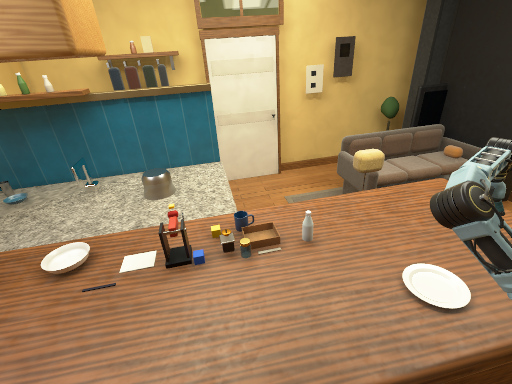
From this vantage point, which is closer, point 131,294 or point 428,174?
point 131,294

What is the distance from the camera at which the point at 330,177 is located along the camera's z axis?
442.2cm

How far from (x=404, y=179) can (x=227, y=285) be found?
2.791 m

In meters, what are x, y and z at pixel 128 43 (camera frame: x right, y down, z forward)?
(-1.694, -1.973, 3.514)

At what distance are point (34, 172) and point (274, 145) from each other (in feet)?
10.334

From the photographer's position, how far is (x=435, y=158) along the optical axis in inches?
135.60

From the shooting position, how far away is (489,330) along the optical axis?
91.3 cm

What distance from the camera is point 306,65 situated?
413.5 cm

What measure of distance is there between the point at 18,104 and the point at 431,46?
15.712ft

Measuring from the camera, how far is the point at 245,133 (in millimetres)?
4240

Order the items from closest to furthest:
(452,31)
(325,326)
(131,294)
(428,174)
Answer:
1. (325,326)
2. (131,294)
3. (428,174)
4. (452,31)

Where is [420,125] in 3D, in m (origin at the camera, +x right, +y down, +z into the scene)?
(2.410, -0.974, 3.874)

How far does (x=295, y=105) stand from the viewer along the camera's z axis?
4.379 meters

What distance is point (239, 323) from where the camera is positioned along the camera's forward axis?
99.4 centimetres

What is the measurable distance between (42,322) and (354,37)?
4.665 m

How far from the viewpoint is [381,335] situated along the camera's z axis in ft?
3.018

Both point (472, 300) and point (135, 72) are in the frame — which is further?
point (135, 72)

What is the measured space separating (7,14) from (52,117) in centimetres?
143.4

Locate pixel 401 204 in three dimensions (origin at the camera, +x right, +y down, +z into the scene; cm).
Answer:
(91.3, 7.8, 165.9)

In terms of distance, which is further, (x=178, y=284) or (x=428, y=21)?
(x=428, y=21)

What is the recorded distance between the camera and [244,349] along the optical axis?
90.5cm

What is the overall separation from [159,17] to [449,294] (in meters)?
4.147

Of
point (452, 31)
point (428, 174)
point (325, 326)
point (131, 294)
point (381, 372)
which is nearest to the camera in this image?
point (381, 372)
